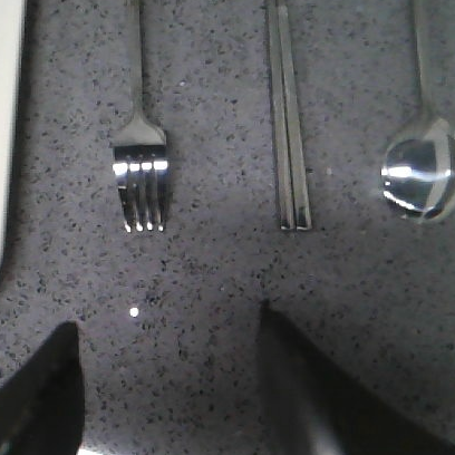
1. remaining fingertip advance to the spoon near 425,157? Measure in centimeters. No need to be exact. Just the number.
15
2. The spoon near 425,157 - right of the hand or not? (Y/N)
Y
